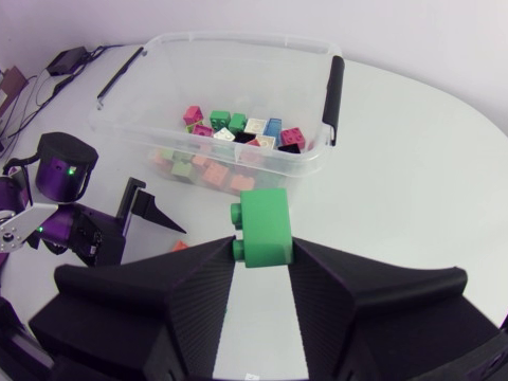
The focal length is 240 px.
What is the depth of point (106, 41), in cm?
65.6
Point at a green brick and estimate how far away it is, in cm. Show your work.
Position in the image: (264, 249)
Edge pixels: (258, 189), (263, 266)
Size in the image = √((263 - 258)² + (266 - 189)²) = 77 px
Real size ≈ 3.4 cm
Distance from the camera = focal length · real size / size in the image = 240 · 3.4 / 77 = 10.6 cm
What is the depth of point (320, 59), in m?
0.275
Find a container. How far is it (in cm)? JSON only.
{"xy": [260, 75], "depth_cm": 32.4}
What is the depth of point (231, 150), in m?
0.191
